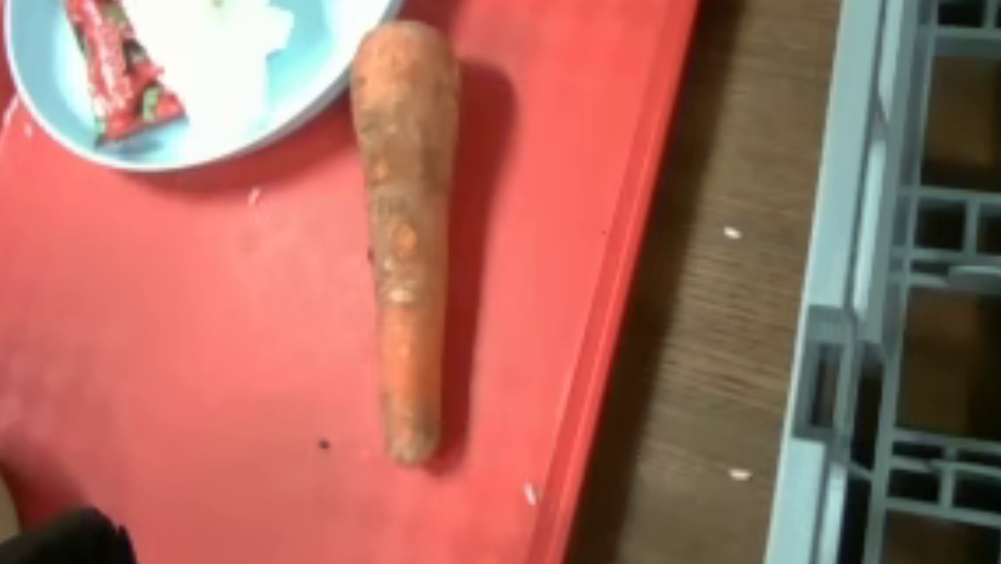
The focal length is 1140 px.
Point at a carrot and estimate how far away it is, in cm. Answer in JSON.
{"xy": [404, 64], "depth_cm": 37.5}
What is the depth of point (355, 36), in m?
0.418
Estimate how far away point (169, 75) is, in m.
0.426
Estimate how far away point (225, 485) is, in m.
0.381
